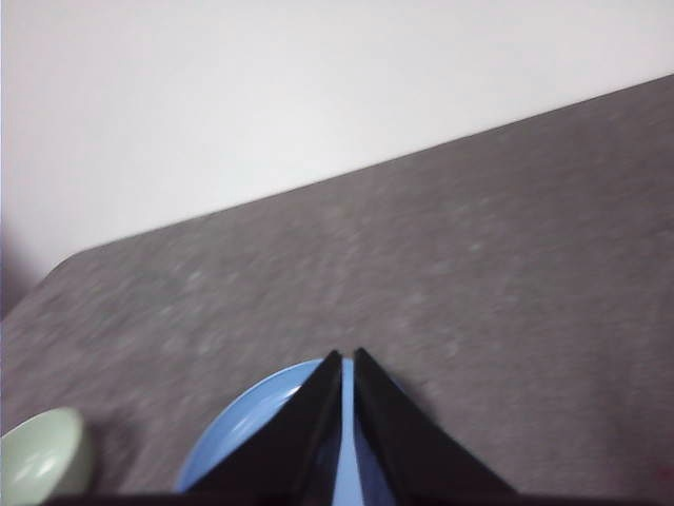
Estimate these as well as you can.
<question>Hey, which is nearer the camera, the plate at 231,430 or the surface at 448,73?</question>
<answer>The plate at 231,430.</answer>
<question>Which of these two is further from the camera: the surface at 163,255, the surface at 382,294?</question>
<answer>The surface at 163,255.</answer>
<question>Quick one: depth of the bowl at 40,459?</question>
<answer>Roughly 19.0 inches.</answer>
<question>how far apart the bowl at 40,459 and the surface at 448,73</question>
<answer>Roughly 26.4 inches.</answer>
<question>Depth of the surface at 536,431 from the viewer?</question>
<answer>Roughly 12.7 inches.</answer>
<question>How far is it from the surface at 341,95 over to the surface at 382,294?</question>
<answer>Roughly 13.8 inches.</answer>
